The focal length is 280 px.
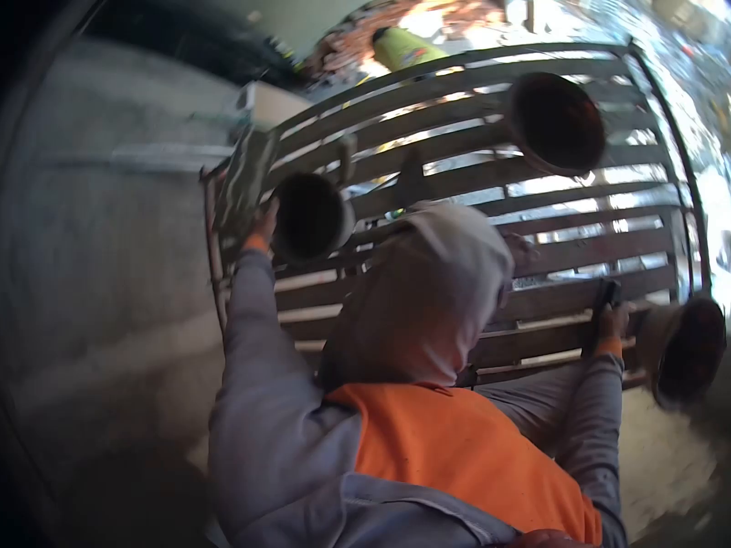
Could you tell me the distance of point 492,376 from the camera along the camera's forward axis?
627 mm

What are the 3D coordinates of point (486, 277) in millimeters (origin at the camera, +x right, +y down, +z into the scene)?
(98, 2, 215)

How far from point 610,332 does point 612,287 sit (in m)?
0.158

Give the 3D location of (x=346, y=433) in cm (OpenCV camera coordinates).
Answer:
(-1.7, 11.8, 18.5)

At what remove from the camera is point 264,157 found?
0.875 metres

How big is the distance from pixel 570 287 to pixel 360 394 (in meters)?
0.581

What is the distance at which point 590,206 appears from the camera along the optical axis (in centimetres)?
50.8

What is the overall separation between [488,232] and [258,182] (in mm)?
861

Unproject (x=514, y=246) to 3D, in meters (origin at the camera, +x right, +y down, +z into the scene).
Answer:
(0.351, -0.068, 0.596)

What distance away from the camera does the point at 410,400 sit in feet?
0.763

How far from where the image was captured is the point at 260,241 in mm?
530

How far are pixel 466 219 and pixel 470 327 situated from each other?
0.096m

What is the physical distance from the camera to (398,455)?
0.569ft

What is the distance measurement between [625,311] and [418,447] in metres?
0.574

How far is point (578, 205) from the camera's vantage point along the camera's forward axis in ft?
1.706

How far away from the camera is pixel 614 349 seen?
0.351 m

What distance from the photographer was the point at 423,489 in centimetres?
13.9

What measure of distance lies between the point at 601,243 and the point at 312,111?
94.2 cm
